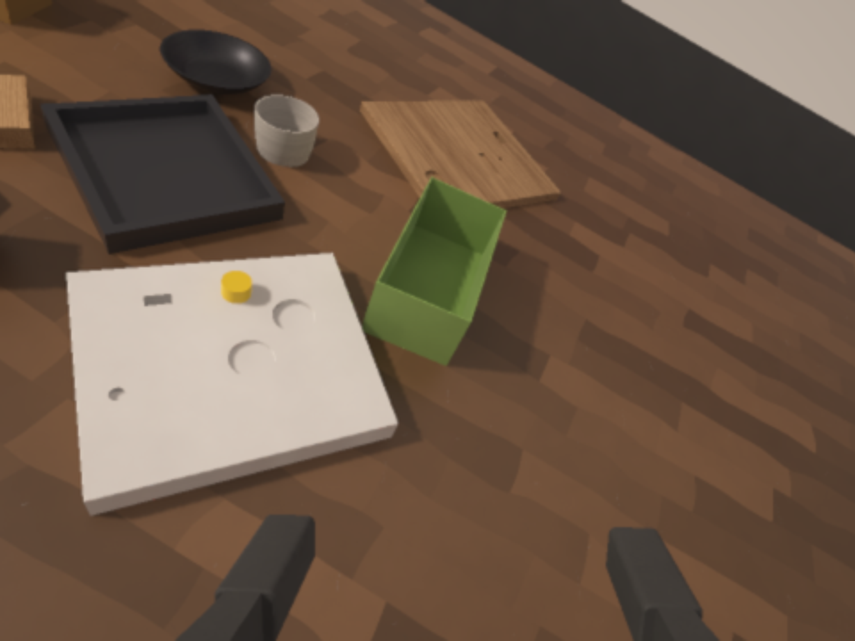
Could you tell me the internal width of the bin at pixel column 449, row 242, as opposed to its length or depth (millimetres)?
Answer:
79 mm
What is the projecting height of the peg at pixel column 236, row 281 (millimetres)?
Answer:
14 mm
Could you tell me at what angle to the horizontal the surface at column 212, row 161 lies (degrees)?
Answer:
0 deg
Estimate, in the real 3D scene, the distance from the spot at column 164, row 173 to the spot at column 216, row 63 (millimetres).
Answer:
214 mm
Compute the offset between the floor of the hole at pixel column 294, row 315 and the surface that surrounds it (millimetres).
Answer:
5 mm
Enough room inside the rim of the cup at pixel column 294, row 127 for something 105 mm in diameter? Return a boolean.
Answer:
false
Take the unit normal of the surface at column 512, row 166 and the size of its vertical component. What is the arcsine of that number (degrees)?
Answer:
90 deg
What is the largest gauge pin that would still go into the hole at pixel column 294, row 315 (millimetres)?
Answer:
33 mm
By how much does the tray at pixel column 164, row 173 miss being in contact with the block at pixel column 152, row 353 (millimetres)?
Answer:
37 mm
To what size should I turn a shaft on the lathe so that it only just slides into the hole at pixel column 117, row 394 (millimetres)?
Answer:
10 mm
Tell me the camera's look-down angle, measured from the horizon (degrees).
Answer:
49 deg
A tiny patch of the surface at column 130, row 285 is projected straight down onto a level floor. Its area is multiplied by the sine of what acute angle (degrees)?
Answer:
90 deg
